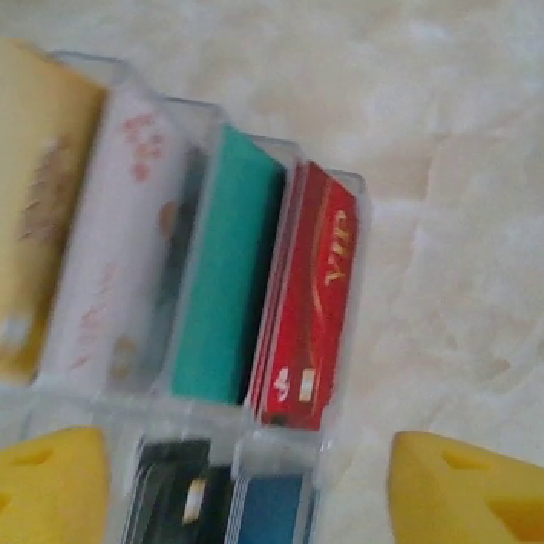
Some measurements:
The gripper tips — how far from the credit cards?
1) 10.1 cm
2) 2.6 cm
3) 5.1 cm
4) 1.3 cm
1

